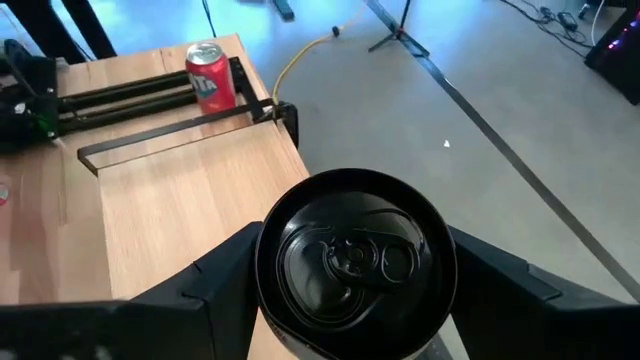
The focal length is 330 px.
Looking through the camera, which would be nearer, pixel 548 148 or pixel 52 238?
pixel 52 238

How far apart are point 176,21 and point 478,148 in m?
2.078

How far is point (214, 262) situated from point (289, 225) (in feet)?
0.076

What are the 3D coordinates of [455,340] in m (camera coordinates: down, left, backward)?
(0.612, -0.491, -1.220)

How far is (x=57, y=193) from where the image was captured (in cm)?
48.0

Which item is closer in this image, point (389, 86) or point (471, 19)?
point (389, 86)

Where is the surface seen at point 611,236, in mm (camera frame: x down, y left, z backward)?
(267, -1335, -1499)

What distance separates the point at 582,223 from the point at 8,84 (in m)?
1.989

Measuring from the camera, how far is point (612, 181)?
1.685 meters

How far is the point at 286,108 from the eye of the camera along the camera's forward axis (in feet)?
1.833

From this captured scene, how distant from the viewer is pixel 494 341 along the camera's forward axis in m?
0.073

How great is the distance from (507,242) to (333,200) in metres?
1.601

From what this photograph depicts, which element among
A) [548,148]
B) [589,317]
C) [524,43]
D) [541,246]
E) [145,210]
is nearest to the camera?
[589,317]

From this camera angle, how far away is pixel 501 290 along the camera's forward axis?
2.77 inches

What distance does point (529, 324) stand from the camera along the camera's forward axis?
0.062 m

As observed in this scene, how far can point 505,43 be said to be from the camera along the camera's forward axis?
2318mm

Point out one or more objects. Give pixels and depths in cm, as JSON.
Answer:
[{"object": "tall pale can", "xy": [352, 261], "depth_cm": 8.3}]

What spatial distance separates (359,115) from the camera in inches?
71.56
